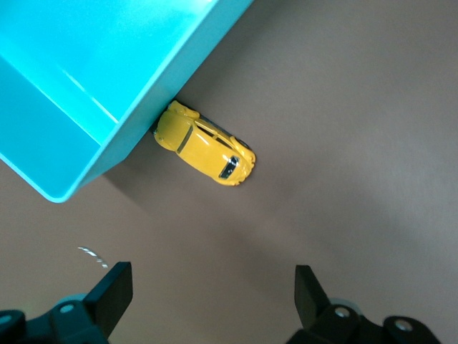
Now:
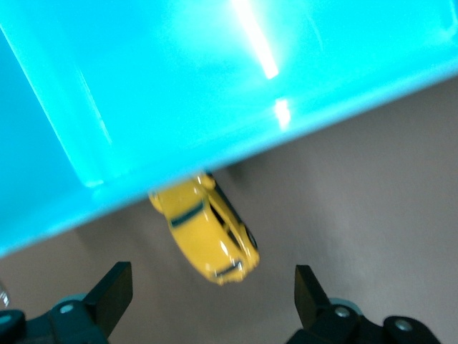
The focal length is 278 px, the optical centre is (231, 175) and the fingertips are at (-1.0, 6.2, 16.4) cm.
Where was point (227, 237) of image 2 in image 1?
[218, 142]
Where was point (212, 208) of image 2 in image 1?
[199, 127]
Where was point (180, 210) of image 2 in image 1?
[180, 139]
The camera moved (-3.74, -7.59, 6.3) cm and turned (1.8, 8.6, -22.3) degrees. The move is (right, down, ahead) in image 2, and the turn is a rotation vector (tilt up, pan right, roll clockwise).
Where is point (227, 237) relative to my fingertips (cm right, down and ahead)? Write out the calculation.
Same point in image 1: (218, 142)
Lens distortion: small
With the camera's turn undone = (218, 142) rotated by (-1.8, -8.6, 22.3) degrees = (189, 140)
Disparity in y = 140 - 237 = -97 px
Pixels from centre = 140 - 175 = -35 px
Depth = (focal length * move down - pixels from centre * move ahead) / disparity = (278 * (-7.59) - (-35) * 6.3) / (-97) = (-2110.02 - (-220.5)) / (-97) = -1889.52 / (-97) = 19.5 cm
Right of the camera = (x - centre x) * depth / focal length = (227 - 231) * 19.5 / 278 = -0.3 cm
Down from the camera = (y - centre y) * depth / focal length = (237 - 175) * 19.5 / 278 = 4.3 cm
Offset = (right, down, depth) - fingertips = (-0.3, 4.3, 19.5) - (-1.0, 6.2, 16.4) = (0.7, -1.9, 3.1) cm
Between the fingers? no
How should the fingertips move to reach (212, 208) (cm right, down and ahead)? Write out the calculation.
Same point in image 1: (199, 127)
Lens distortion: small
With the camera's turn undone = (199, 127) rotated by (-1.8, -8.6, 22.3) degrees = (177, 118)
Disparity in y = 118 - 208 = -90 px
Pixels from centre = 118 - 175 = -57 px
Depth = (focal length * move down - pixels from centre * move ahead) / disparity = (278 * (-7.59) - (-57) * 6.3) / (-90) = (-2110.02 - (-359.1)) / (-90) = -1750.92 / (-90) = 19.5 cm
Right of the camera = (x - centre x) * depth / focal length = (212 - 231) * 19.5 / 278 = -1.3 cm
Down from the camera = (y - centre y) * depth / focal length = (208 - 175) * 19.5 / 278 = 2.3 cm
Offset = (right, down, depth) - fingertips = (-1.3, 2.3, 19.5) - (-1.0, 6.2, 16.4) = (-0.3, -3.9, 3.1) cm
Between the fingers? no
